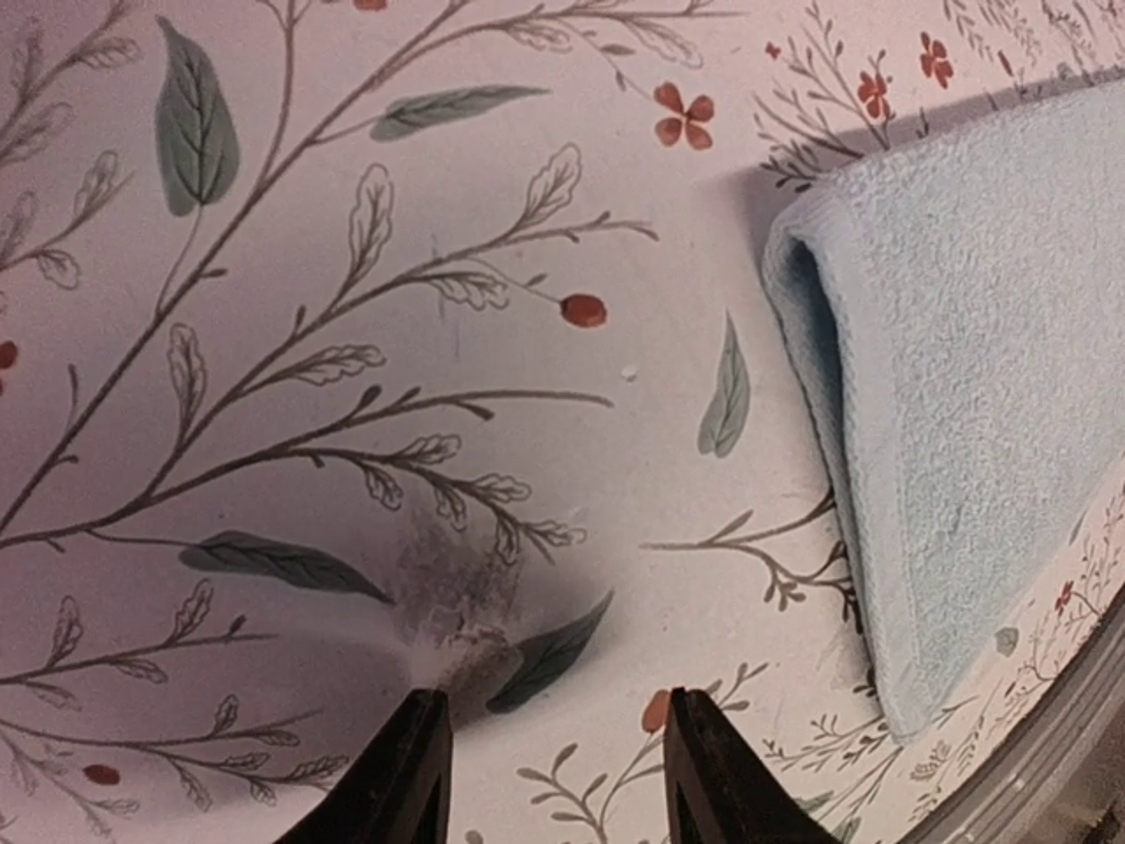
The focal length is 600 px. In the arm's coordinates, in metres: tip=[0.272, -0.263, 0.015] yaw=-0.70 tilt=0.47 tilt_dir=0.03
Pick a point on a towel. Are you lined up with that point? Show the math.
Towel: pixel (943, 280)
Going straight down, the gripper lands at: (535, 680)
Error right in the image ~ 0.097 m
Error up in the image ~ 0.078 m
Image right, in the arm's axes = (cos(yaw), sin(yaw)) = (cos(-0.70), sin(-0.70)) = (0.765, -0.644)
Image up, in the arm's axes = (-sin(yaw), cos(yaw)) = (0.644, 0.765)
Move = error right * image right + error up * image up = 0.097 * (0.765, -0.644) + 0.078 * (0.644, 0.765) = (0.124, -0.003) m
Goal = tip + move = (0.272, -0.263) + (0.124, -0.003) = (0.396, -0.266) m
Length of the move = sqrt(0.124**2 + (-0.003)**2) = 0.124 m
Lined up (within 0.02 m)? 0.124 >= 0.02, so no
